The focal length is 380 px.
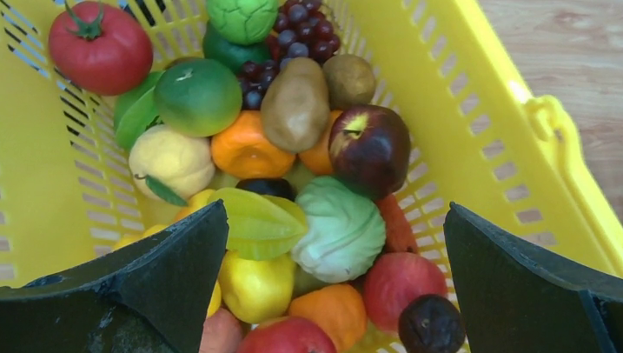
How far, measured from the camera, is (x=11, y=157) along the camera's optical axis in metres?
0.246

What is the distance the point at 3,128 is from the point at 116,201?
12.3cm

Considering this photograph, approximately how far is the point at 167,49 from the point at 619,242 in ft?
1.472

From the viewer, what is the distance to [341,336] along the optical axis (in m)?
0.315

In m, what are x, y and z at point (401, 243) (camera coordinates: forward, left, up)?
(0.367, -0.090, -0.066)

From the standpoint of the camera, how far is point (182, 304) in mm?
108

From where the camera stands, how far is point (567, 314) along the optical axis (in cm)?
6.8

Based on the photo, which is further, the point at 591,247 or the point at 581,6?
the point at 581,6

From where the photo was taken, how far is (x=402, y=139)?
0.300m

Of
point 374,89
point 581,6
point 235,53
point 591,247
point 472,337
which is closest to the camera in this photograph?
point 472,337

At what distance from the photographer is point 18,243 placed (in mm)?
229

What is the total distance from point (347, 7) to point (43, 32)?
0.270 meters

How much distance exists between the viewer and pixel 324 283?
0.367 metres

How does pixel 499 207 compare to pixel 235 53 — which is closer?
pixel 499 207

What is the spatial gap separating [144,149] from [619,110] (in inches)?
22.80

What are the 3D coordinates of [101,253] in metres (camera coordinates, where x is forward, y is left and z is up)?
(0.304, 0.162, -0.059)

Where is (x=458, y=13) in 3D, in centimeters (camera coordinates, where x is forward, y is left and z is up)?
(22.2, -9.1, 10.1)

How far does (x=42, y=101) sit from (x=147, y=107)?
0.284 feet

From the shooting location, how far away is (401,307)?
31.6 cm

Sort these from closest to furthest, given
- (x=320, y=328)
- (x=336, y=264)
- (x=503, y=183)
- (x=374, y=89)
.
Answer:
(x=503, y=183) < (x=320, y=328) < (x=336, y=264) < (x=374, y=89)

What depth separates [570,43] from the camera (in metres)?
0.497

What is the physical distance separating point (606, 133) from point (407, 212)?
0.310 meters
